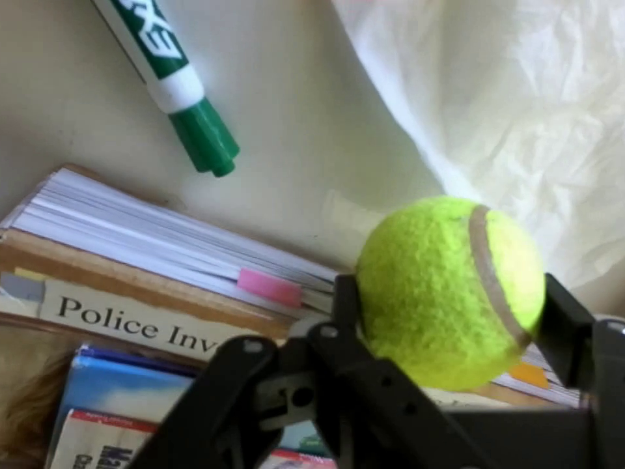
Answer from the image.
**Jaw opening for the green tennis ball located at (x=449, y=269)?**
5.5 cm

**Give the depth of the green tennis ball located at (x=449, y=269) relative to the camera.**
13.5 cm

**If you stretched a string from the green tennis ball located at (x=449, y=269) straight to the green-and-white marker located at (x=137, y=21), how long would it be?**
12.1 cm

